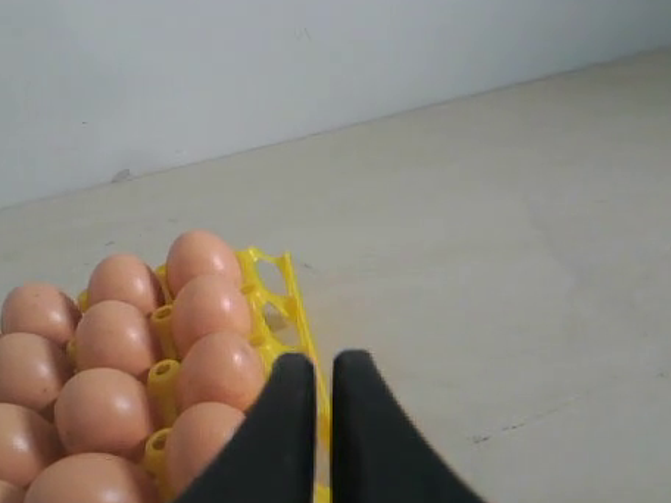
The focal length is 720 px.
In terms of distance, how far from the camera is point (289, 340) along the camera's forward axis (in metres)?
0.435

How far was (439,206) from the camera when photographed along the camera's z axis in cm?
52.8

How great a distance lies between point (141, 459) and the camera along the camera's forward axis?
0.339 m

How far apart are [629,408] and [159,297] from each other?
26.0 cm

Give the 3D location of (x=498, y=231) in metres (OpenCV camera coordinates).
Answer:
(0.108, -0.013, 0.484)

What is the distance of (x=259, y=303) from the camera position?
0.414m

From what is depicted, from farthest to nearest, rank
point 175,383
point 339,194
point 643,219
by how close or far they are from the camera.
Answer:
1. point 339,194
2. point 643,219
3. point 175,383

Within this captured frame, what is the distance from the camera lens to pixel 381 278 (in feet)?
1.550

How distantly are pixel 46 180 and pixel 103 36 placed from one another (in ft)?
0.536

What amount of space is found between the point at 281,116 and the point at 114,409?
0.391 metres

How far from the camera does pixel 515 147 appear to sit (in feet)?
1.883

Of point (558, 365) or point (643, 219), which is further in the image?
point (643, 219)

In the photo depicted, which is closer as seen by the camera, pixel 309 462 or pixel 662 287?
pixel 309 462

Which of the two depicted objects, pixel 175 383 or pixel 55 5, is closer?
pixel 175 383

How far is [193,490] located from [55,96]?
0.633m

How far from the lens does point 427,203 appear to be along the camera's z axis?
1.756ft

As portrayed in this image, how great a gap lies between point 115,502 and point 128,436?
0.150 feet

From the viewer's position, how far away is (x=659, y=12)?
2.068 feet

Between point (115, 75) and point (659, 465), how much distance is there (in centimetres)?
51.9

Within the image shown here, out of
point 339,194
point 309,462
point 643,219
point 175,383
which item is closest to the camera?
point 309,462

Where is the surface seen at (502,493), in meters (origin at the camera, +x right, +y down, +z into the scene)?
(0.072, 0.104, 0.323)

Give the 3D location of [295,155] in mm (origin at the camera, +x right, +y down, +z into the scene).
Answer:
(-37, -88, 656)

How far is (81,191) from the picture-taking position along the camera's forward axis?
0.695m
